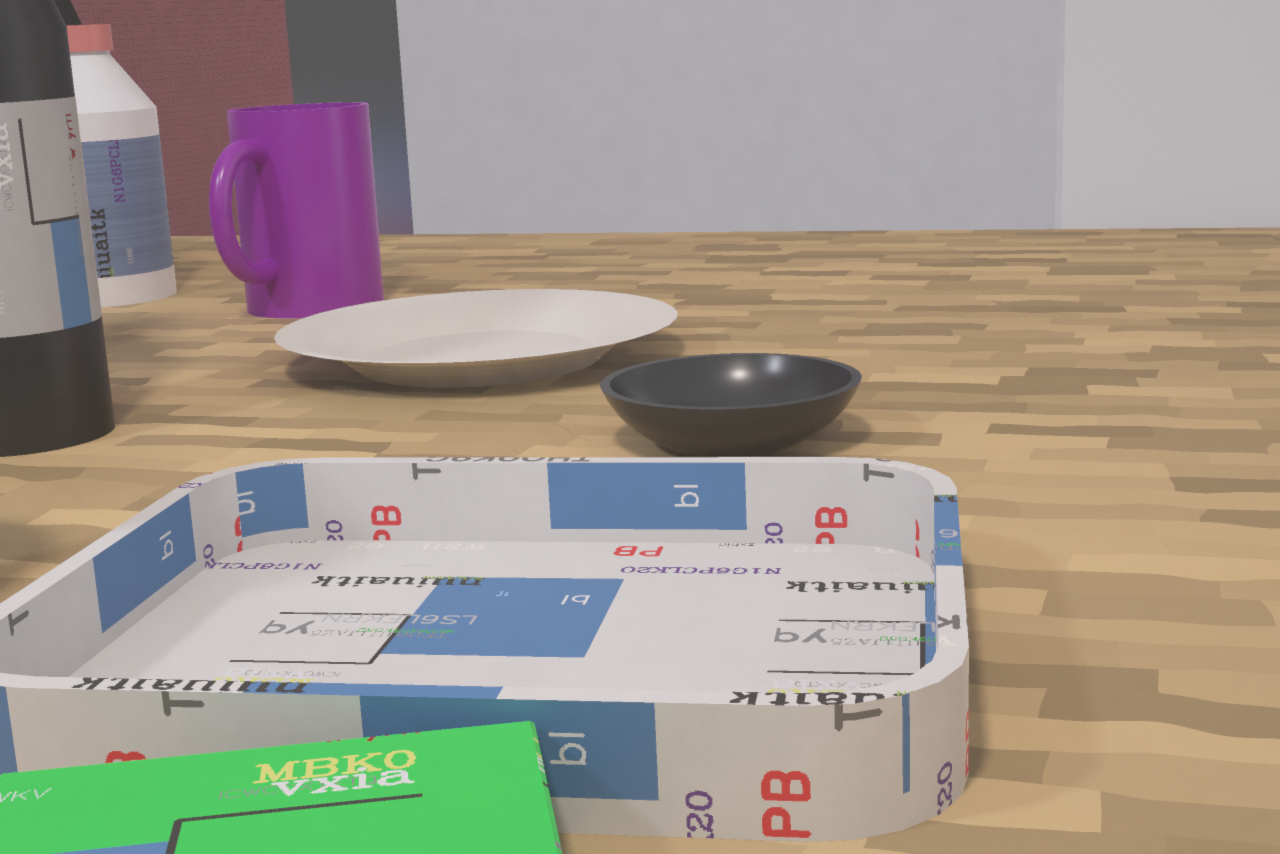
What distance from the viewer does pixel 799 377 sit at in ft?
1.825

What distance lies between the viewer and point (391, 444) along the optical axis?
55.4cm

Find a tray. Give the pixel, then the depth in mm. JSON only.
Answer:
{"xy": [532, 615], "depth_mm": 380}

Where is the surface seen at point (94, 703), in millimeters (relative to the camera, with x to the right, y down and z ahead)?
(-95, 48, 293)

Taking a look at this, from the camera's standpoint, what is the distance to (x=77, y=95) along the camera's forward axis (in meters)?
0.843

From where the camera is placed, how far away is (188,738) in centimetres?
29.2

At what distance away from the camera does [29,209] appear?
21.56 inches

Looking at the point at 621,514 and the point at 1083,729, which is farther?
the point at 621,514

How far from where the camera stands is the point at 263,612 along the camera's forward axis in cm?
39.0

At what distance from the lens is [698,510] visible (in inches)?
16.72

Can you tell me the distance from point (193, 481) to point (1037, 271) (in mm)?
528

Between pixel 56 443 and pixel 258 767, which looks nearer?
pixel 258 767

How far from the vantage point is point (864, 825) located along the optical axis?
27.8 cm

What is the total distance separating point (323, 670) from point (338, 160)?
0.479m

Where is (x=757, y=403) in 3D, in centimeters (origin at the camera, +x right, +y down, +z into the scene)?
(3.9, -0.8, 55.8)

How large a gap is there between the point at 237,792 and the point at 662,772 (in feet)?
0.225

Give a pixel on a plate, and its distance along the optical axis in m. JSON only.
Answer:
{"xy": [476, 335], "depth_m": 0.716}

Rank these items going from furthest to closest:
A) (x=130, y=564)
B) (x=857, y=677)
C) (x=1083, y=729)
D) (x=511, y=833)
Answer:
1. (x=130, y=564)
2. (x=857, y=677)
3. (x=1083, y=729)
4. (x=511, y=833)

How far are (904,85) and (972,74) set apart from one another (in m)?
0.069
